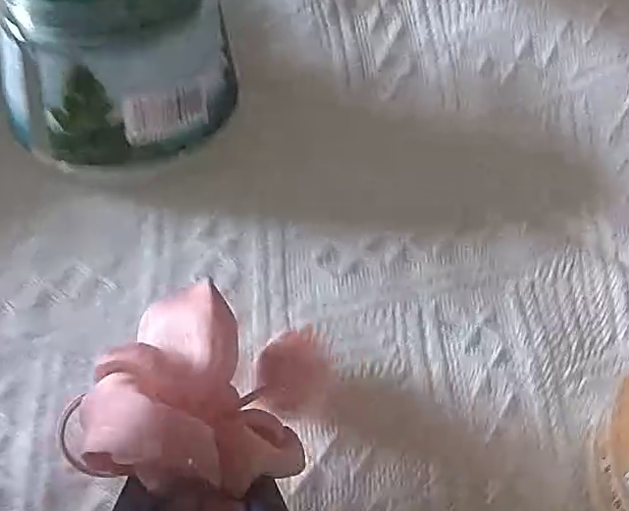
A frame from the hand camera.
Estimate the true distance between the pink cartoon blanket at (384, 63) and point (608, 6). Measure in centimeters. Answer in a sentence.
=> I can't spot any pink cartoon blanket.
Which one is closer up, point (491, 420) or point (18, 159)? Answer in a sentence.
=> Point (491, 420) is closer.
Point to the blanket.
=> (384, 324)
